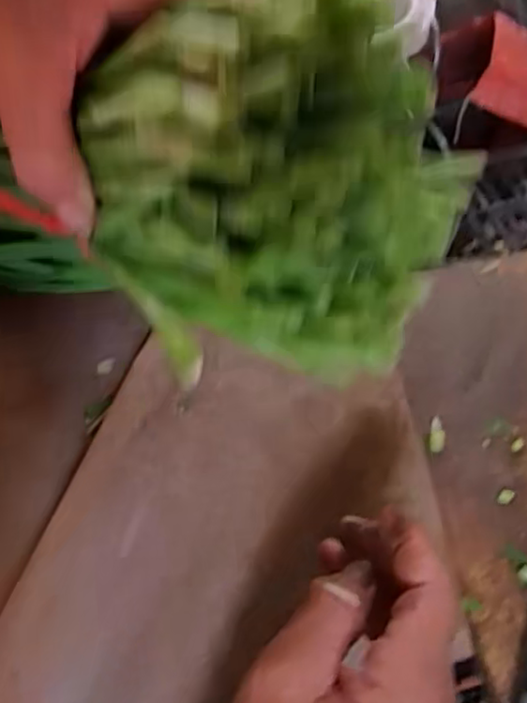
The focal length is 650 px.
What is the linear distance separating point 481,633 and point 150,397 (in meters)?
0.24

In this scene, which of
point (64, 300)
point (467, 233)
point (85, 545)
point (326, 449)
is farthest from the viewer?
point (467, 233)

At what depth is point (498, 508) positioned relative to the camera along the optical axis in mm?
418

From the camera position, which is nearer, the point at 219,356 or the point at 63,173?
the point at 63,173

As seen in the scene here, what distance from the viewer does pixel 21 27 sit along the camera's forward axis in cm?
20.0

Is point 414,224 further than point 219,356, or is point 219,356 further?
point 219,356

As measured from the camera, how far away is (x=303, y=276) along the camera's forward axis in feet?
0.59

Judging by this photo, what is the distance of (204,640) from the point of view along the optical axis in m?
0.28

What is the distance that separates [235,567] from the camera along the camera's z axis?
0.29m

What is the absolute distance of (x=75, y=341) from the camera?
0.34 m

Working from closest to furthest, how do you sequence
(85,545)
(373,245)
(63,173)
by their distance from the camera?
(373,245), (63,173), (85,545)

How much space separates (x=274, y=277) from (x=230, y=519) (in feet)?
0.50

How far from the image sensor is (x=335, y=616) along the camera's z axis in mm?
231

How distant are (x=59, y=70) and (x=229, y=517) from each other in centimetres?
19.3

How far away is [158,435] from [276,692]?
0.12 metres

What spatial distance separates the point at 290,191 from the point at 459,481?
0.31 m

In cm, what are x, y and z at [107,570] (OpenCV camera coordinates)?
(-6.4, 8.9, 27.1)

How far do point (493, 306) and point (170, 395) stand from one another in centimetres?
28.4

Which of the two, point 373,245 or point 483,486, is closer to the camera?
point 373,245

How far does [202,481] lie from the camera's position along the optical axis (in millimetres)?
297

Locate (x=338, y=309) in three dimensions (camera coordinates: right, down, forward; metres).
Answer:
(0.022, -0.012, 0.187)

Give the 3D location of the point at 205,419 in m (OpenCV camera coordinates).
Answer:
(-0.027, 0.032, 0.311)

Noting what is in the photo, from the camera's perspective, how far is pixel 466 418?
446 mm
